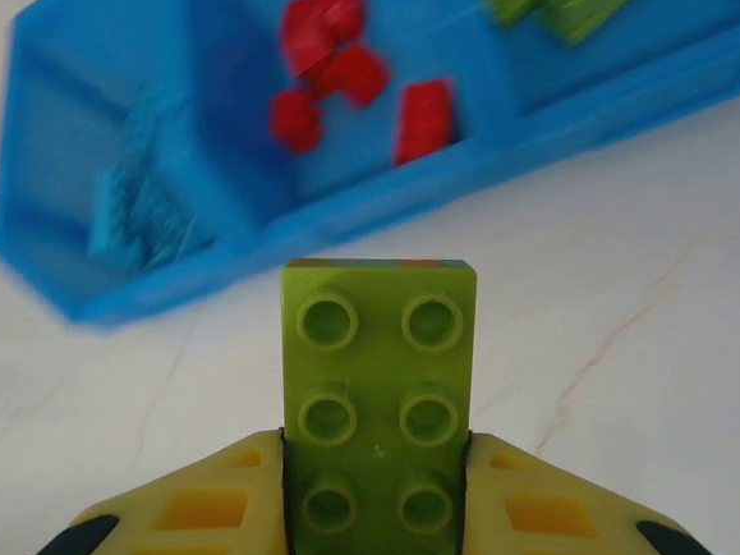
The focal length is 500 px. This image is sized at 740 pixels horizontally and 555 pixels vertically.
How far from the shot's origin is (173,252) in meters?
0.356

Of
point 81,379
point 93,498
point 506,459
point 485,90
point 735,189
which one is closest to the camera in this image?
point 506,459

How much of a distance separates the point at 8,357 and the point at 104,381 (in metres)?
0.131

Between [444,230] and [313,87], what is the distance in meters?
0.147

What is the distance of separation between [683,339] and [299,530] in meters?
0.227

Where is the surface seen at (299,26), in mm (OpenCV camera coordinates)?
(-51, -182, 364)

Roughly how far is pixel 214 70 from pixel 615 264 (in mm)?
252

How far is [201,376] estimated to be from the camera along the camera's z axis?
34.9cm

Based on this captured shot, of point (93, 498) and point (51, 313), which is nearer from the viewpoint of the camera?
point (93, 498)

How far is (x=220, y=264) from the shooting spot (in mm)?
299

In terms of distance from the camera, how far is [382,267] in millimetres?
82

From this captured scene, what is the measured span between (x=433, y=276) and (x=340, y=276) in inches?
0.60

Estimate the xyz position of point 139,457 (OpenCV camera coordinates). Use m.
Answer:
(-0.163, 0.128, 0.352)

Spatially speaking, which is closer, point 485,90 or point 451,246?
point 485,90

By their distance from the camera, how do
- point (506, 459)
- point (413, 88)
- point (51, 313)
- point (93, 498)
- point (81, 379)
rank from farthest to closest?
point (51, 313) > point (81, 379) > point (93, 498) > point (413, 88) > point (506, 459)

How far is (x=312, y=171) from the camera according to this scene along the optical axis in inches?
13.99

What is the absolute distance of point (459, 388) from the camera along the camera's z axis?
0.085 m

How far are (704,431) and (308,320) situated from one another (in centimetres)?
22.5

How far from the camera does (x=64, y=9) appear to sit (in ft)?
1.199

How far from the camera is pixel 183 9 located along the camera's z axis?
0.292 metres

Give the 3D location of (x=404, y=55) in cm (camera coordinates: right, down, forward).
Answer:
(2.4, -15.5, 35.1)

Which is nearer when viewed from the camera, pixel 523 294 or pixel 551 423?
pixel 551 423

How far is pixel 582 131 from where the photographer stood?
0.246m
